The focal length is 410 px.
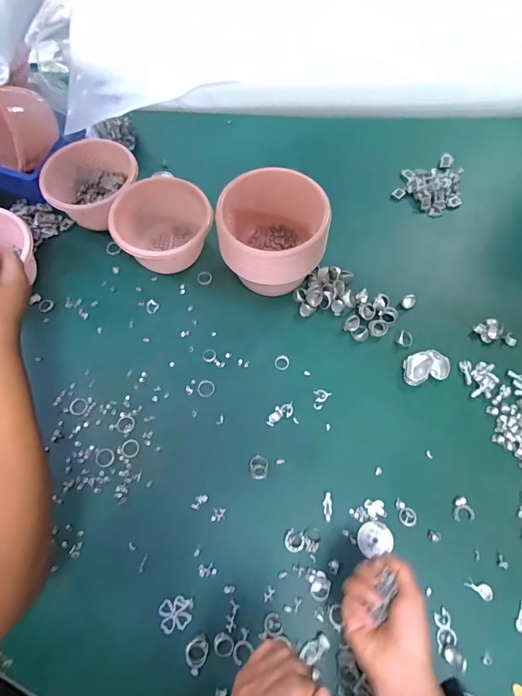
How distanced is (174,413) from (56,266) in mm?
329

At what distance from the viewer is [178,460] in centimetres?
54.3

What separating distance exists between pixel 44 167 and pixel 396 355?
62.2 centimetres

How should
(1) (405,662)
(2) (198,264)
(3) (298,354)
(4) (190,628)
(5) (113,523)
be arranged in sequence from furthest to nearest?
1. (2) (198,264)
2. (3) (298,354)
3. (5) (113,523)
4. (4) (190,628)
5. (1) (405,662)

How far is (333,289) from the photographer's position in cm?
63.0

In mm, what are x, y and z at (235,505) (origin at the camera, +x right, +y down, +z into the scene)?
(-32, 200, 518)

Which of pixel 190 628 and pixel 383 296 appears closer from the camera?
pixel 190 628

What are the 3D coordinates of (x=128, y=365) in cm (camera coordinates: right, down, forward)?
(-19.6, 2.6, 60.3)

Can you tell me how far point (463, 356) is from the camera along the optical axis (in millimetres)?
598

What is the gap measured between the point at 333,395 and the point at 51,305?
456 mm

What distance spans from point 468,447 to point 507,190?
1.583ft

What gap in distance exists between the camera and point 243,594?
47.4 cm

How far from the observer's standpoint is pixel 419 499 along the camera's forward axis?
1.691 feet

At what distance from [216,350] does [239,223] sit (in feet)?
0.635

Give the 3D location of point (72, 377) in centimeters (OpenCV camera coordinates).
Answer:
(-27.4, 4.2, 59.2)

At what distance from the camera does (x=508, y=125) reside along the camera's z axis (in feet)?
2.476

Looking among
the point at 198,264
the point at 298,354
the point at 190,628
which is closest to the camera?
the point at 190,628

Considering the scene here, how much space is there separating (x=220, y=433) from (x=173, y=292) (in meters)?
0.244

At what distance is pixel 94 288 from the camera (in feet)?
2.166

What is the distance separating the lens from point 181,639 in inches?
18.09

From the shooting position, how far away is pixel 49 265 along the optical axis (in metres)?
0.670

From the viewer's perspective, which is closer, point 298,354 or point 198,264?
point 298,354

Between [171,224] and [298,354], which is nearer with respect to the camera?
[298,354]
